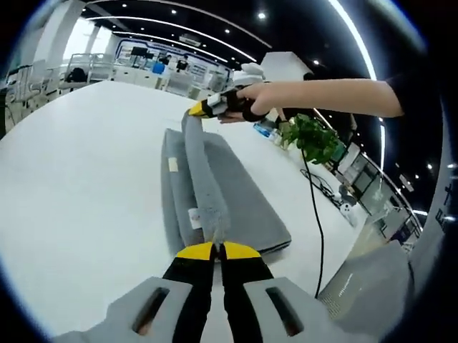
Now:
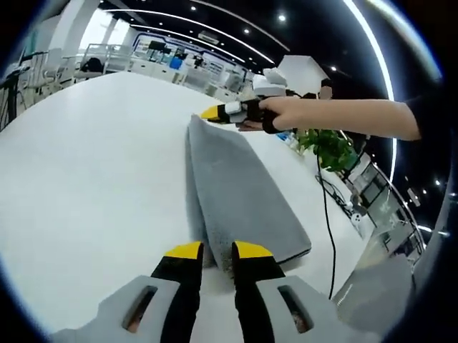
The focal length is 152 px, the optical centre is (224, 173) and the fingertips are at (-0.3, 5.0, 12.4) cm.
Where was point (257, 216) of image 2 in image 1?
[233, 213]
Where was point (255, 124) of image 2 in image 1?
[235, 114]
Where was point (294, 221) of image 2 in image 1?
[272, 215]
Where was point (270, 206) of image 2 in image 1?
[247, 202]
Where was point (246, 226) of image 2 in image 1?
[226, 225]
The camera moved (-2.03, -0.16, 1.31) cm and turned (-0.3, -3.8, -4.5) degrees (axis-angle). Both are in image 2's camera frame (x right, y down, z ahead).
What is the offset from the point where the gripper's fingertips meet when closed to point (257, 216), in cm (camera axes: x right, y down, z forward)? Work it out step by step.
Match in image 1: (233, 213)
Lens distortion: too large to triangulate
Depth ≈ 19.7 cm
Right of the camera ≈ 4.6 cm
Down from the camera ≈ 5.8 cm
From the fingertips = (right, down, depth) - fingertips = (4.6, 5.8, 19.7) - (-0.3, 5.0, 12.4) = (4.9, 0.8, 7.3) cm
Between the fingers? no
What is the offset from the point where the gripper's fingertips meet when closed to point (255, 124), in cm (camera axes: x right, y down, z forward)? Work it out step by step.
Match in image 1: (235, 114)
Lens distortion: too large to triangulate
Depth ≈ 29.9 cm
Right of the camera ≈ 6.4 cm
Down from the camera ≈ -10.2 cm
From the fingertips = (right, down, depth) - fingertips = (6.4, -10.2, 29.9) - (-0.3, 5.0, 12.4) = (6.7, -15.2, 17.5) cm
Between the fingers? no
